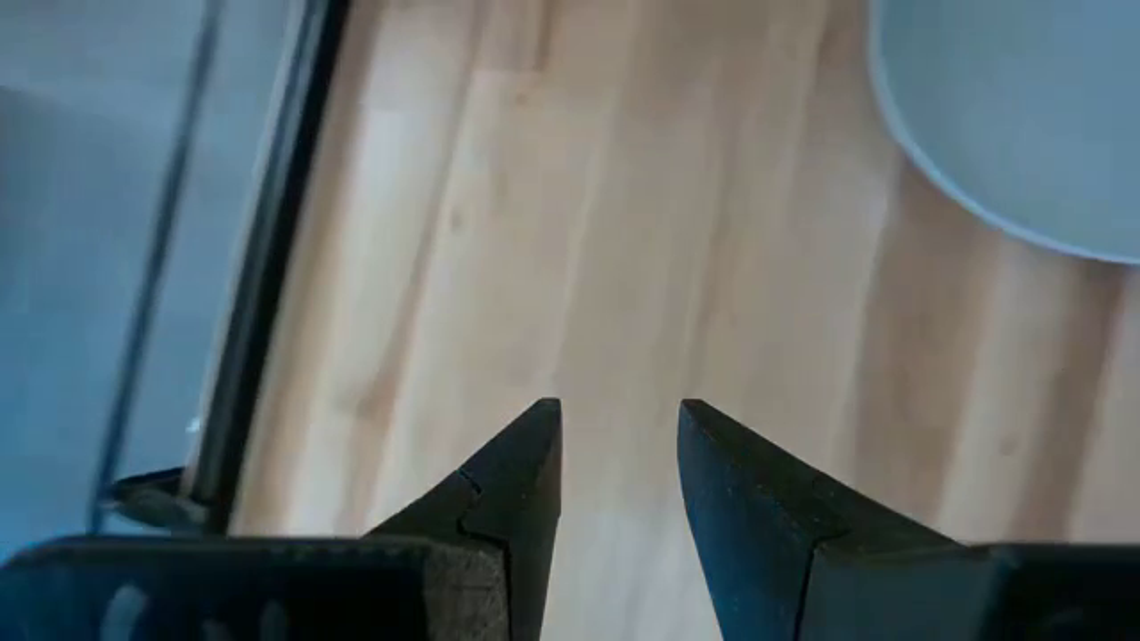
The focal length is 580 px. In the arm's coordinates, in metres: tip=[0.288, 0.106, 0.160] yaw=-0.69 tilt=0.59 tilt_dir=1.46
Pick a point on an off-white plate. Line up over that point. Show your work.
Off-white plate: at (1032, 123)
Spot straight below the gripper: (724, 412)
Error right in the picture ≈ 0.130 m
Error up in the picture ≈ 0.118 m
Picture right, in the arm's axes = (cos(yaw), sin(yaw)) = (cos(-0.69), sin(-0.69)) = (0.771, -0.637)
Picture up, in the arm's axes = (-sin(yaw), cos(yaw)) = (0.637, 0.771)
Move = error right * picture right + error up * picture up = 0.130 * (0.771, -0.637) + 0.118 * (0.637, 0.771) = (0.175, 0.008) m
Goal = tip + move = (0.288, 0.106) + (0.175, 0.008) = (0.463, 0.114) m
Length of the move = sqrt(0.175^2 + 0.008^2) = 0.175 m
Lined up before moving (within 0.02 m)? 0.175 >= 0.02, so no
